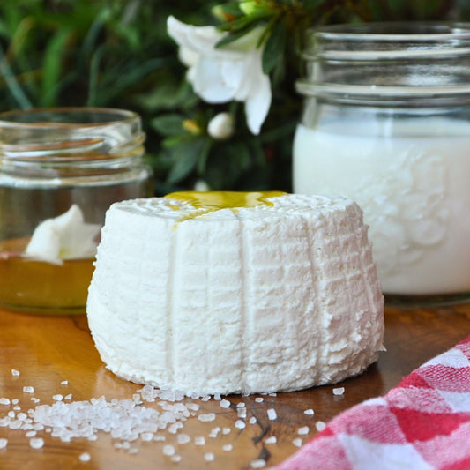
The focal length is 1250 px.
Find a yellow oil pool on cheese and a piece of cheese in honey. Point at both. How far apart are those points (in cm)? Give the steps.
Yellow oil pool on cheese: at (222, 200), depth ≈ 47.7 cm
Piece of cheese in honey: at (235, 292), depth ≈ 44.1 cm
Offset across the image ≈ 3.4 cm
Depth offset = 47.7 - 44.1 = 3.6 cm
Straight-line distance = √(offset across the image² + depth offset²) = √(3.4² + 3.6²) = 5.0 cm
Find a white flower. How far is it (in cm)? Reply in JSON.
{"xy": [225, 69], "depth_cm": 56.5}
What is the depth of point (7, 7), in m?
0.767
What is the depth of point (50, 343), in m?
0.505
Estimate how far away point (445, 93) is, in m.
0.528
